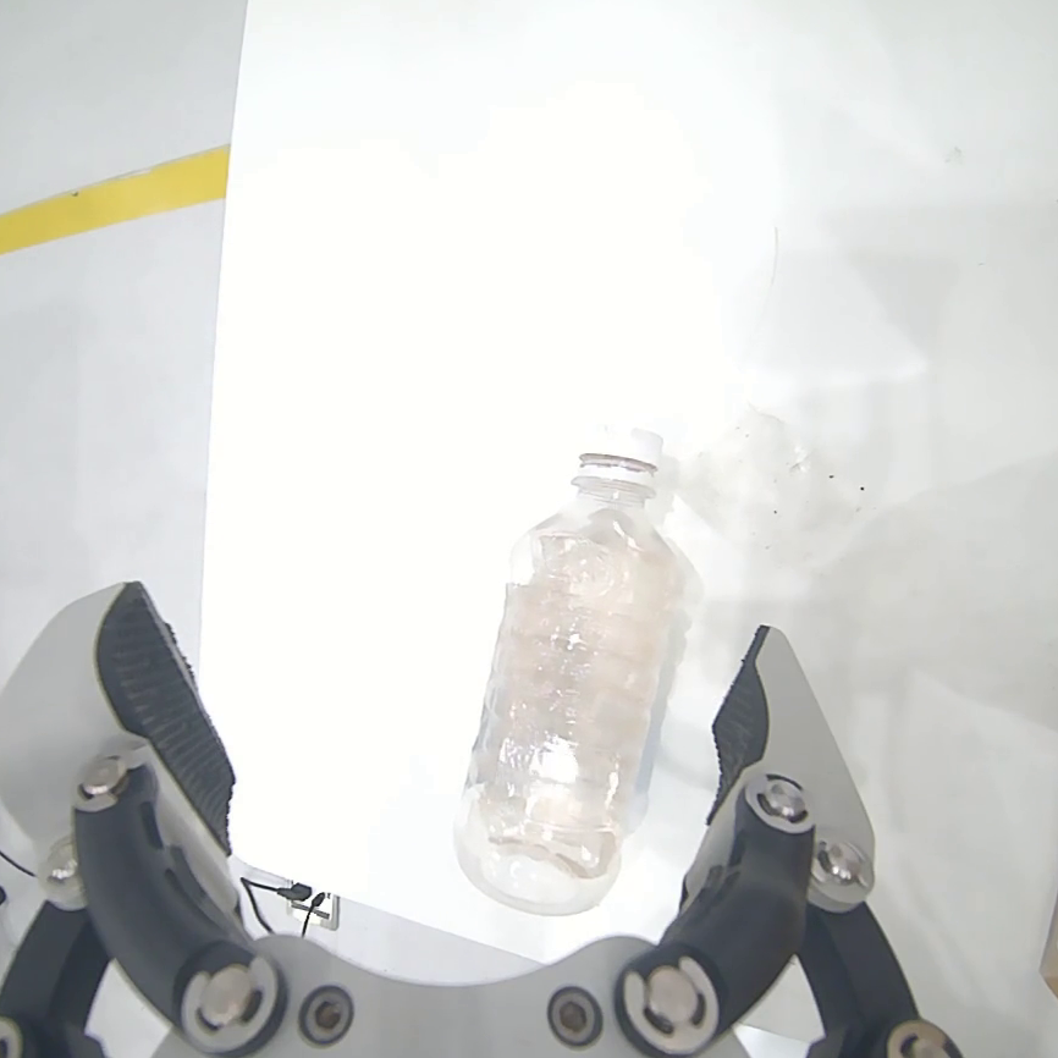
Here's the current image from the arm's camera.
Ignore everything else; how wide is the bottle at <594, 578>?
Probably around 2.4 inches.
